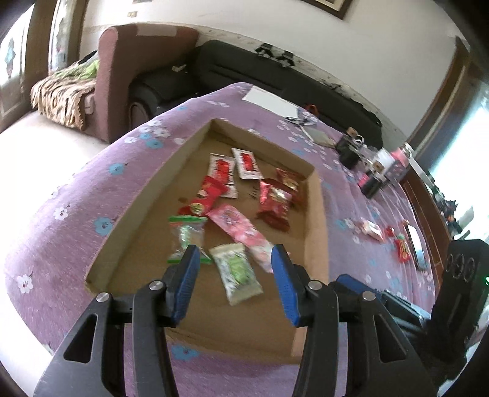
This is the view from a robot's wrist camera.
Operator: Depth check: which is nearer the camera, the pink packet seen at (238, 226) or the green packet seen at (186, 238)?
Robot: the green packet
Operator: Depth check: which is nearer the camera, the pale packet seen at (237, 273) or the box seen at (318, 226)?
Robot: the pale packet
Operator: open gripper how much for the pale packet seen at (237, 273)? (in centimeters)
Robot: roughly 3.1cm
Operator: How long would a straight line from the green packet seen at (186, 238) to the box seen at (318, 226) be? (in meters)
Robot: roughly 0.170m
